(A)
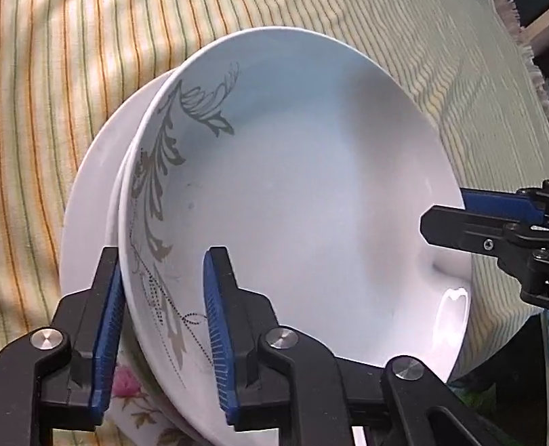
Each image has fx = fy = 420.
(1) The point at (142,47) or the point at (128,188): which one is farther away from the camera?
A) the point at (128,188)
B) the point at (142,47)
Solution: B
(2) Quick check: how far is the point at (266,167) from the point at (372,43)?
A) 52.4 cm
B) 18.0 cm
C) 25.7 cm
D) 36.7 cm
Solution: B
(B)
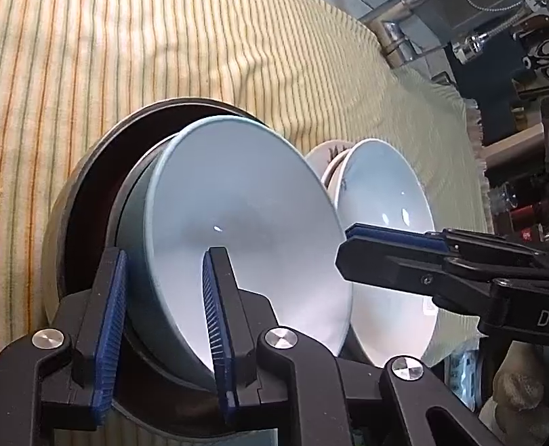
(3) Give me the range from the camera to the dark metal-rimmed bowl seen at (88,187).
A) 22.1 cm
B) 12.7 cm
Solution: B
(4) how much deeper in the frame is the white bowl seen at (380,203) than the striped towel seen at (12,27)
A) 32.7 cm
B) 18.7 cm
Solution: B
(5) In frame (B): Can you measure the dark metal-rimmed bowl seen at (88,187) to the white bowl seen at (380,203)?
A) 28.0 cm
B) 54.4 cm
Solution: A
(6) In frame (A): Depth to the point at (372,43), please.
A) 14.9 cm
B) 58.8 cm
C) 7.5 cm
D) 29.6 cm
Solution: D
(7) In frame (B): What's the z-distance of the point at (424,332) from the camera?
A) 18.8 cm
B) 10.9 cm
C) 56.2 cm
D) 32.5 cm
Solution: D
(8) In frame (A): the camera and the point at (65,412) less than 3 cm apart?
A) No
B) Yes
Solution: A
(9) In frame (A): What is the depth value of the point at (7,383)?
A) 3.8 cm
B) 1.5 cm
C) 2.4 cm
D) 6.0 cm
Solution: D
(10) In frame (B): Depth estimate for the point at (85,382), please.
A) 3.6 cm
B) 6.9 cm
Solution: B
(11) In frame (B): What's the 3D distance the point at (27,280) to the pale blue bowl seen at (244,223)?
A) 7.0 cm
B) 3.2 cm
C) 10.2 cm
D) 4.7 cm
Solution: C
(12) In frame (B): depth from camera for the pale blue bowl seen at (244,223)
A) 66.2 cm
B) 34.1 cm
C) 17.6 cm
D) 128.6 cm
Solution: C
